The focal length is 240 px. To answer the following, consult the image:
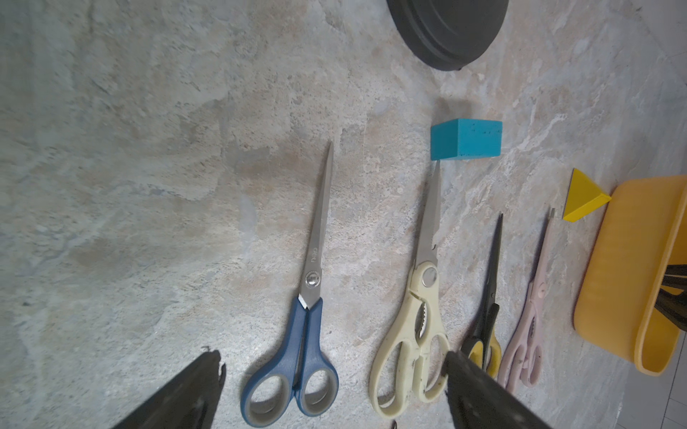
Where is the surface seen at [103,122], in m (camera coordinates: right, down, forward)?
(-0.103, -0.043, 0.107)

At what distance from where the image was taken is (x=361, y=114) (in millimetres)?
160

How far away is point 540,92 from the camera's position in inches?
9.44

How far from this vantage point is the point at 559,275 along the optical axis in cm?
30.7

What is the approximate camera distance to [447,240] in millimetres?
211

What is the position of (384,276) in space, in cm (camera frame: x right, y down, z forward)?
(3.9, 3.8, 18.6)

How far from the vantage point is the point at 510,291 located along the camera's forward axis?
264mm

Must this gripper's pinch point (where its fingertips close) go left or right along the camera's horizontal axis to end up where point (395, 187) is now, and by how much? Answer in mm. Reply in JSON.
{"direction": "right", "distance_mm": 45}

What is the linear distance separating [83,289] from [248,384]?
0.318 feet

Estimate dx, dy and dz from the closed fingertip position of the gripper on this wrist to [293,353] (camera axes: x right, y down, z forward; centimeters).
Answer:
(-2.6, 2.6, 5.7)

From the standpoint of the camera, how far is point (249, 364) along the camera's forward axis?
0.490 feet

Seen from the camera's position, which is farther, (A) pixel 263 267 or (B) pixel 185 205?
(A) pixel 263 267

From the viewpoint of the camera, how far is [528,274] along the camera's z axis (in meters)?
0.275

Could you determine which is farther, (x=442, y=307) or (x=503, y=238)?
(x=503, y=238)

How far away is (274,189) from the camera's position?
142 mm

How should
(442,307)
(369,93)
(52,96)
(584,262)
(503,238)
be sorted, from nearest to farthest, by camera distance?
(52,96)
(369,93)
(442,307)
(503,238)
(584,262)

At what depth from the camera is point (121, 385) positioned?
0.122 meters

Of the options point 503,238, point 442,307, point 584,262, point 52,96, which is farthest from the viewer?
point 584,262

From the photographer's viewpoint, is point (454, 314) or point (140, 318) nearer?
point (140, 318)

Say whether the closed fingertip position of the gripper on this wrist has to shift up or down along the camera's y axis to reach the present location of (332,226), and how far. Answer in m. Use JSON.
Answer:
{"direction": "up", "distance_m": 0.049}

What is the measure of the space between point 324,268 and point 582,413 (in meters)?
0.554

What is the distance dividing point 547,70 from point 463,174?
149mm

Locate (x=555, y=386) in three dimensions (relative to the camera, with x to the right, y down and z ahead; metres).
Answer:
(0.319, 0.218, 0.345)

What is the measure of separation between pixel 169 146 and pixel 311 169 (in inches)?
2.92

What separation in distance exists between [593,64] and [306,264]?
1.273ft

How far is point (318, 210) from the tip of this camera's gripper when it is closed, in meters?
0.082

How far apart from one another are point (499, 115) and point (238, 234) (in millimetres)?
241
